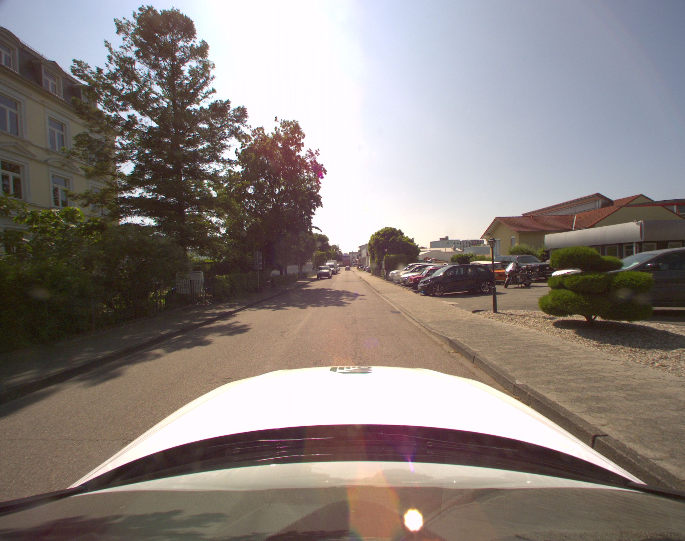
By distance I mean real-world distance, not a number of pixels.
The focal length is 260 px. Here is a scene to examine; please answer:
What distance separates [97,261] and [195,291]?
6065 millimetres

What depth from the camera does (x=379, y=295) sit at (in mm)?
15011

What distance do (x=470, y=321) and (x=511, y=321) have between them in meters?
0.96

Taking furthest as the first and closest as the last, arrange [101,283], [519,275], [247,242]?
[247,242], [519,275], [101,283]

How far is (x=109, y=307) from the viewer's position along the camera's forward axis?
847 centimetres

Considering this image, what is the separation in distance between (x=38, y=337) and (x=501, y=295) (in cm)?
1564

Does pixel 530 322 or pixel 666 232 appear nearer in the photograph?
pixel 530 322

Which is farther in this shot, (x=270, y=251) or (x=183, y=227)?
(x=270, y=251)

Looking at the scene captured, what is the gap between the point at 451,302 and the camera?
10.7 meters

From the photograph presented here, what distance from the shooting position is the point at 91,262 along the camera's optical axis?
288 inches

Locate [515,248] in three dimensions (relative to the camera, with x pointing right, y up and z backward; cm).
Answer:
(1634, 191, -2482)

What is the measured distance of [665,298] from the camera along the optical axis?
653 centimetres

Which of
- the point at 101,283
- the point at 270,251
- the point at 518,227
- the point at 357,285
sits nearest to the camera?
the point at 101,283

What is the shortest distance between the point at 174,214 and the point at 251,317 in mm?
9207

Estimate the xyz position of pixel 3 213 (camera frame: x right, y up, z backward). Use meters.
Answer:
(-8.21, 1.30, -6.13)

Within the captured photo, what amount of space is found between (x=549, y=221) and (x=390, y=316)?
3180 centimetres

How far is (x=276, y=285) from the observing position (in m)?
23.6

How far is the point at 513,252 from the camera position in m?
25.0

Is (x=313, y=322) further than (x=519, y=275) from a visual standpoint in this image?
No

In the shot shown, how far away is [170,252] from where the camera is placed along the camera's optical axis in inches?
366

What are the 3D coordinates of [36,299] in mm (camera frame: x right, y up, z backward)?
(-6615, -651, -5452)

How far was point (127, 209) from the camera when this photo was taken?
39.5 feet

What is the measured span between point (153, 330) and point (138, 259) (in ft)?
9.88
